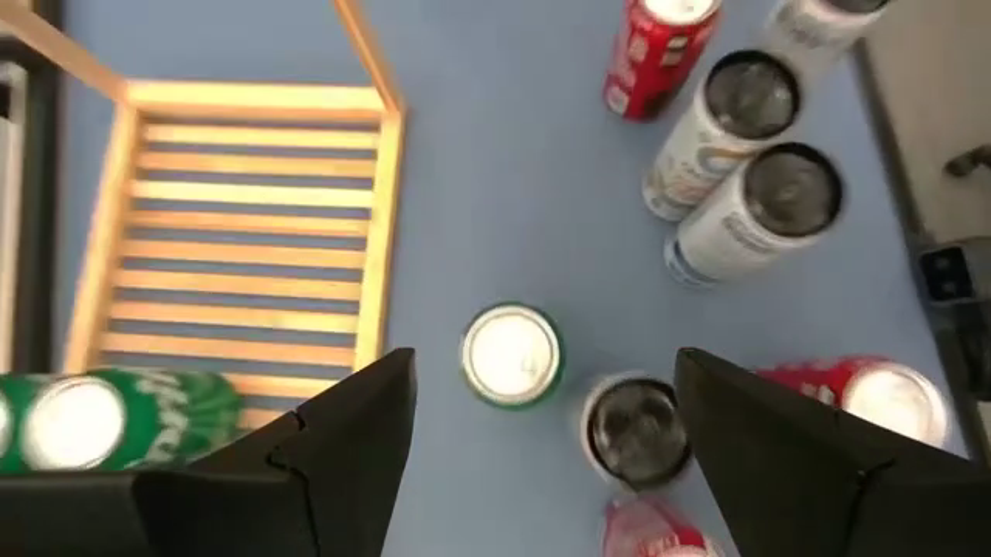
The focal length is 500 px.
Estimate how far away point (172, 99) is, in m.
0.438
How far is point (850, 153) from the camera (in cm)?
42.9
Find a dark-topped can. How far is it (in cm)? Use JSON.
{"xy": [635, 430], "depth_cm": 25.0}
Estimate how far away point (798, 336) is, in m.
0.403
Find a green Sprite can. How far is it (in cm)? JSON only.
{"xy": [511, 355], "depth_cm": 29.0}
